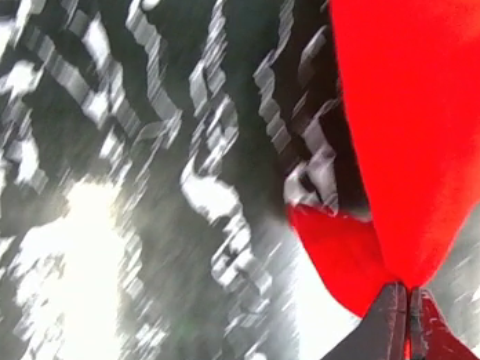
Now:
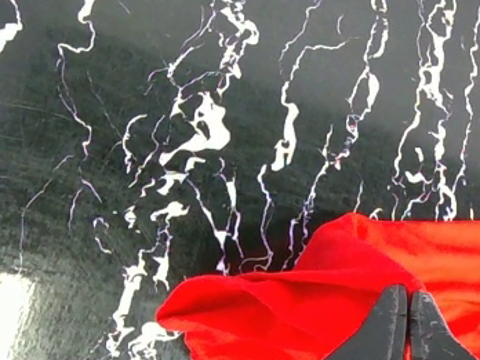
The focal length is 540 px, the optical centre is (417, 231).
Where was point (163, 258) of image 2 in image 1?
[26, 145]
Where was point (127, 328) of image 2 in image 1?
[4, 241]
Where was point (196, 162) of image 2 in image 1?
[34, 2]
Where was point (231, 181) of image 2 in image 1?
[93, 24]
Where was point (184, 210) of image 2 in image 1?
[36, 75]
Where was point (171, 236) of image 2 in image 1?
[28, 113]
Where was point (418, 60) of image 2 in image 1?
out of view
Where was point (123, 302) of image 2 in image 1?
out of view
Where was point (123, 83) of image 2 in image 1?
out of view
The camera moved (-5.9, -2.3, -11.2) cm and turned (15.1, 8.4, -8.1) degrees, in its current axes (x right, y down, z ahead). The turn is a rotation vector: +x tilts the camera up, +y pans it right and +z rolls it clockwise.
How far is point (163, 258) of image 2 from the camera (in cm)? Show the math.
Same point in image 1: (26, 145)
Lens distortion: too large to triangulate
Depth ≈ 34.6 cm
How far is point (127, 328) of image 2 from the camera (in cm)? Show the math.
Same point in image 1: (4, 241)
Lens distortion: too large to triangulate
Depth ≈ 33.2 cm
